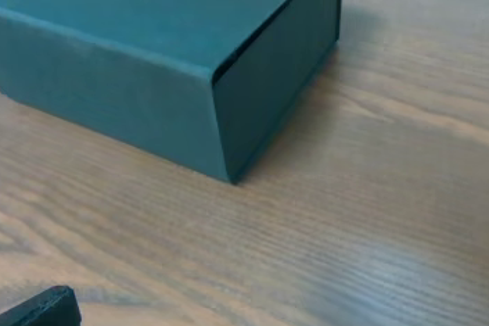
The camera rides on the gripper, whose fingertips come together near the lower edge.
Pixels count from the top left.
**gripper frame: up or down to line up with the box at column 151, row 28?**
Go up.

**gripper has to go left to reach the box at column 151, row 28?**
Yes

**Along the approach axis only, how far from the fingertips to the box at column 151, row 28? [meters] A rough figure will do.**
Looks like 0.18 meters.

